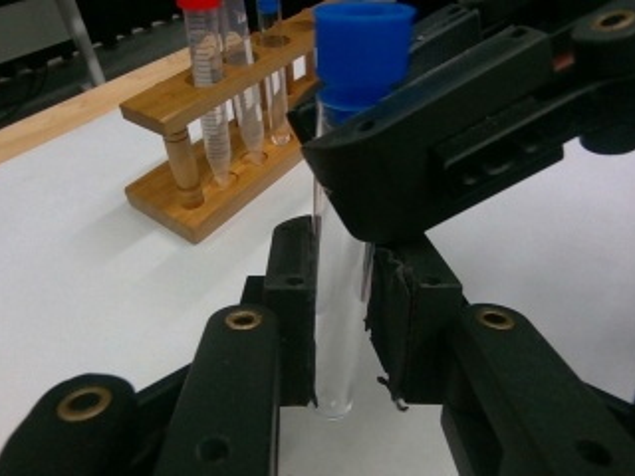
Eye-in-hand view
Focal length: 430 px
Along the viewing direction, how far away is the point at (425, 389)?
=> 3.3 in.
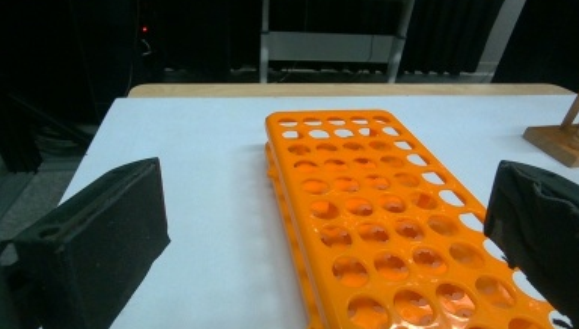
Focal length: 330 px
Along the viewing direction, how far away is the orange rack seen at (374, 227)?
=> 7.6 in.
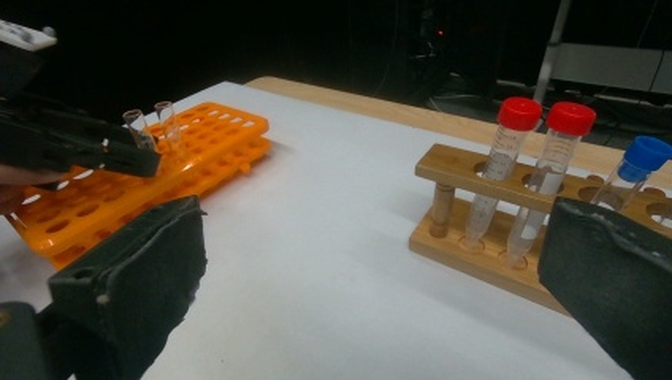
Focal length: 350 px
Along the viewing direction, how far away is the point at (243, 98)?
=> 22.9 in.
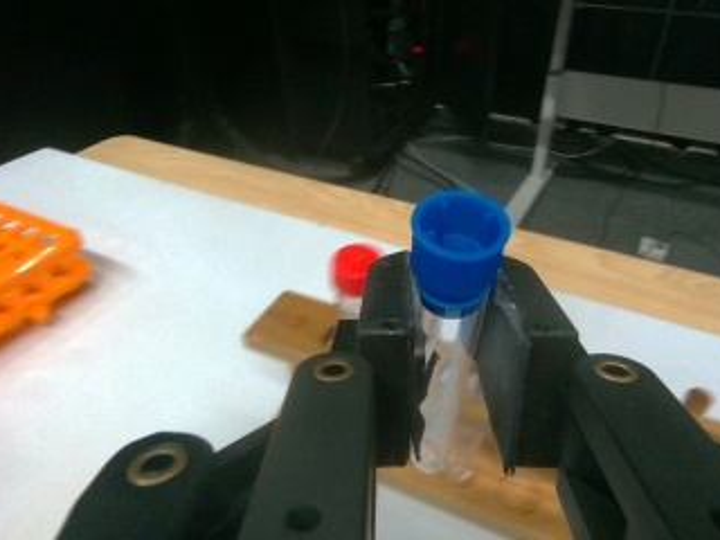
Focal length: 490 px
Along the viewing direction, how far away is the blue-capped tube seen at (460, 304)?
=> 3.1 in.
